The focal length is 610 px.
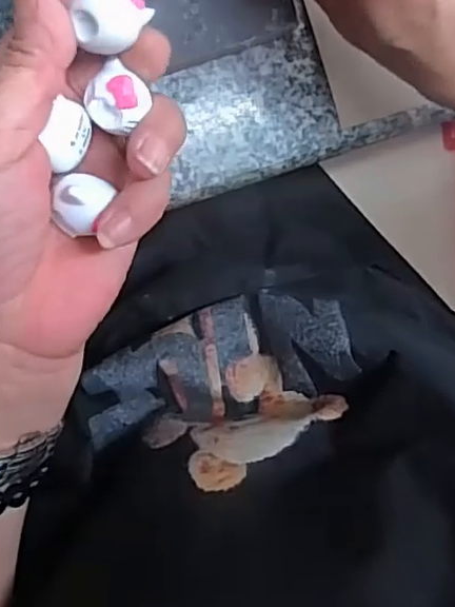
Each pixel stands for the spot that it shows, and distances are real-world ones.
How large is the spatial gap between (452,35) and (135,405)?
22.5 cm

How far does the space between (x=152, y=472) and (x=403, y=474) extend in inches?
4.05

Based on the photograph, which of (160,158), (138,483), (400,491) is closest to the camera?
(160,158)

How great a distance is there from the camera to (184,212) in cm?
41.1

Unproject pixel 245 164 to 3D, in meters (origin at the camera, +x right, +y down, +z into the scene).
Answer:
(0.008, -0.065, 0.281)

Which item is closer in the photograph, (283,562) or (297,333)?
(283,562)

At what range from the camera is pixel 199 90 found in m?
0.271

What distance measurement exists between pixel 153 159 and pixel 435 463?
139mm

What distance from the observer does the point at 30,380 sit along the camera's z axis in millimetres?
206

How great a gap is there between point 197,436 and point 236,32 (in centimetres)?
17.6

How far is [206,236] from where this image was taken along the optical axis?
16.44 inches

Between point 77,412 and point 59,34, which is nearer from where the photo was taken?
point 59,34

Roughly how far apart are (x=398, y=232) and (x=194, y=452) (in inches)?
43.54

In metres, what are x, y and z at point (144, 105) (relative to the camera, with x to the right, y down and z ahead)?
(-0.029, -0.069, 0.204)

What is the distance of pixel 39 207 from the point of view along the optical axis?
190mm

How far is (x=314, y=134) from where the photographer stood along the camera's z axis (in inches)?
11.15

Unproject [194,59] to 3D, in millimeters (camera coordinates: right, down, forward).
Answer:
(-14, -105, 249)

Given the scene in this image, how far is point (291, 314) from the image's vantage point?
310 mm

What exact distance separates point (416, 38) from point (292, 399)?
0.567ft

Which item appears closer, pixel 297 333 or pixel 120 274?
pixel 120 274

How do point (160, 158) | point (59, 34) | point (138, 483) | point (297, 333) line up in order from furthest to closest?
point (297, 333) → point (138, 483) → point (160, 158) → point (59, 34)

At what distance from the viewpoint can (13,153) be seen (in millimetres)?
177

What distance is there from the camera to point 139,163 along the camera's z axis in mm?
195
